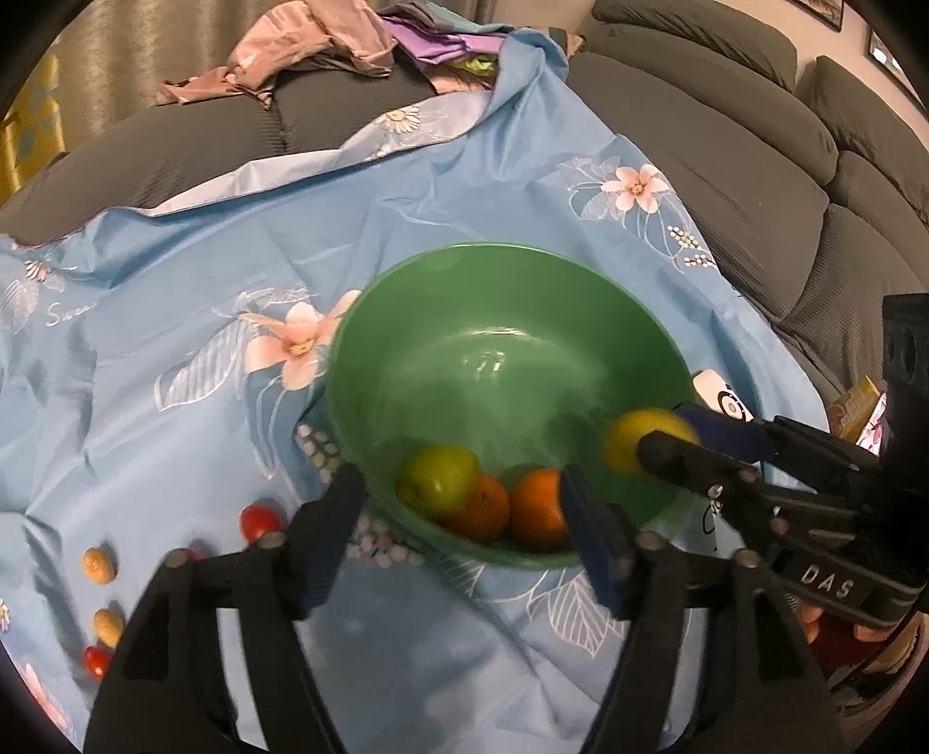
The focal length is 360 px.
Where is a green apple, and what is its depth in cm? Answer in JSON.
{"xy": [440, 478], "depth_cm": 16.5}
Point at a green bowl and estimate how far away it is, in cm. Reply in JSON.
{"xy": [511, 324], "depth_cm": 27.8}
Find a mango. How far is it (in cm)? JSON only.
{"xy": [629, 440], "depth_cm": 14.7}
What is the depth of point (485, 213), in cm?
44.0
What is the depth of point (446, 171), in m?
0.454
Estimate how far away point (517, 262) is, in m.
0.249
